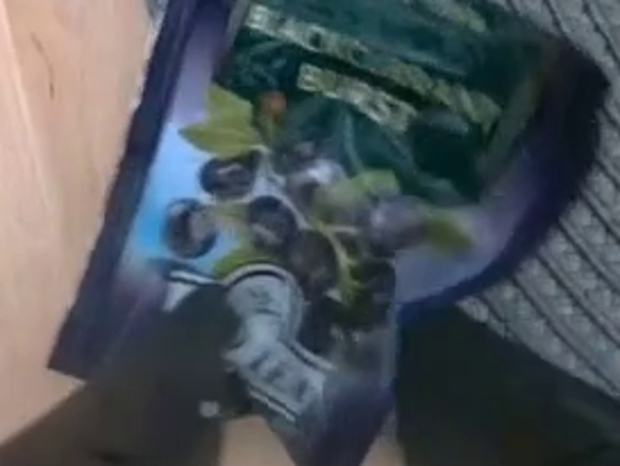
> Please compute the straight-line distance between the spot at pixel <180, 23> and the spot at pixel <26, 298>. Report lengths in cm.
Straight-line distance, the spot at pixel <180, 23> to the spot at pixel <26, 298>: 5.1 centimetres.
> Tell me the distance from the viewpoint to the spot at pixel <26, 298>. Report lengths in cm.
The distance between the lens and the spot at pixel <26, 298> is 11.5 centimetres.
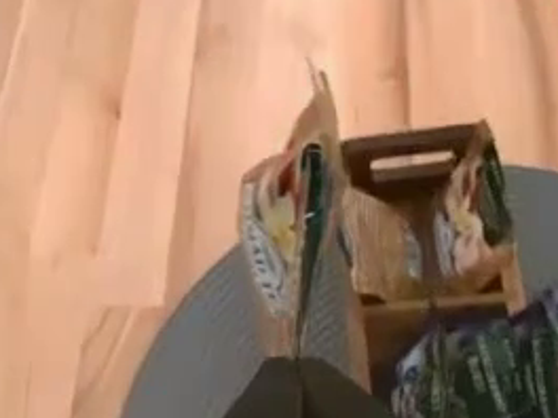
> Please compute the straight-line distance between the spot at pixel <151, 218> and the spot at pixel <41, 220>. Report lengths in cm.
Straight-line distance, the spot at pixel <151, 218> to the spot at pixel <41, 220>: 7.3 centimetres.
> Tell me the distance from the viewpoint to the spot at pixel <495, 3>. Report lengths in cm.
The distance between the lens and the spot at pixel <495, 3> is 44.9 centimetres.
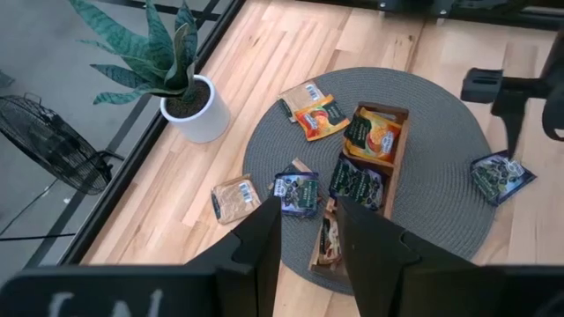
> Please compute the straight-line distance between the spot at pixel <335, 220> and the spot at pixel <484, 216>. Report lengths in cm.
Straight-line distance, the spot at pixel <335, 220> to the spot at pixel <484, 216>: 20.0 centimetres.
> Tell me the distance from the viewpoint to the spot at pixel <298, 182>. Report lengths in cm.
The distance between the lens and the spot at pixel <298, 182> is 42.6 centimetres.
